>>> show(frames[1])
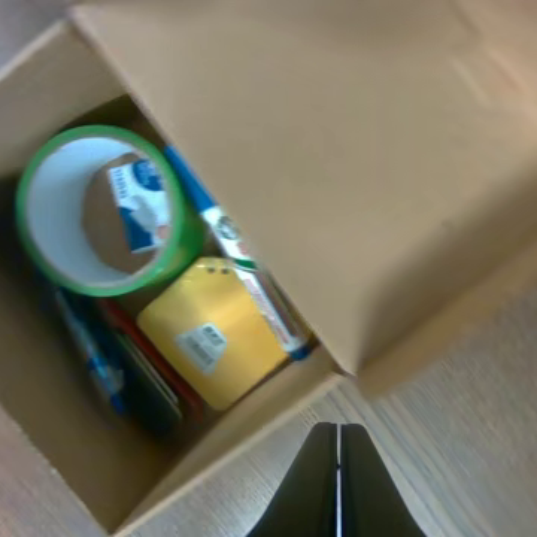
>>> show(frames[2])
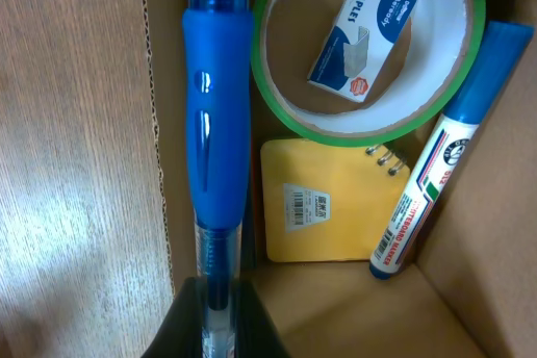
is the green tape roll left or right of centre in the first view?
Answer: left
